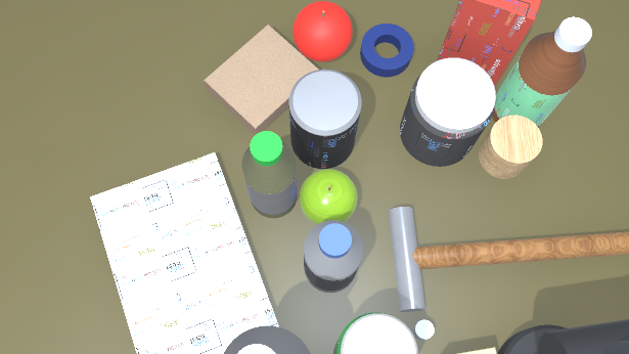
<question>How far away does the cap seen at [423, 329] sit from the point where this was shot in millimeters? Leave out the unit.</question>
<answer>691</answer>
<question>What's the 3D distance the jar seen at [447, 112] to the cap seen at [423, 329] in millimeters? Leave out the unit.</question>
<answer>226</answer>
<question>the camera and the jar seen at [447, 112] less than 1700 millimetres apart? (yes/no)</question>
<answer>yes</answer>
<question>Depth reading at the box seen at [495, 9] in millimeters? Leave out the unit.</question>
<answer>636</answer>
